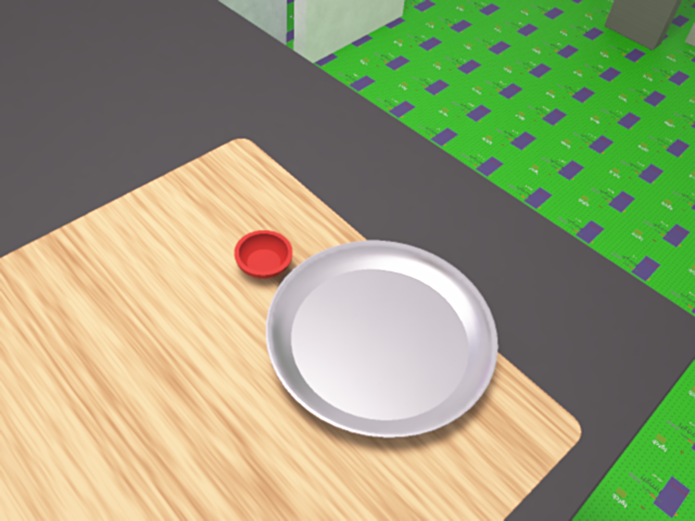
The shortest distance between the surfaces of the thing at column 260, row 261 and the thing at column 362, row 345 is 0.008 m.
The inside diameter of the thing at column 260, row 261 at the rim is 0.046 m.
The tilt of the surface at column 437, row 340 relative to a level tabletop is 0 degrees.
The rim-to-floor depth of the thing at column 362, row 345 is 0.016 m.
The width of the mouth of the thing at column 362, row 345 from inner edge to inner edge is 0.198 m.
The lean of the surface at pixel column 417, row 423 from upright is 66 degrees.
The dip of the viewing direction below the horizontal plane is 51 degrees.
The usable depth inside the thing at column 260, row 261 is 0.015 m.
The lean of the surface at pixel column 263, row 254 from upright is 88 degrees.
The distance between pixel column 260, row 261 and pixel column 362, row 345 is 0.132 m.
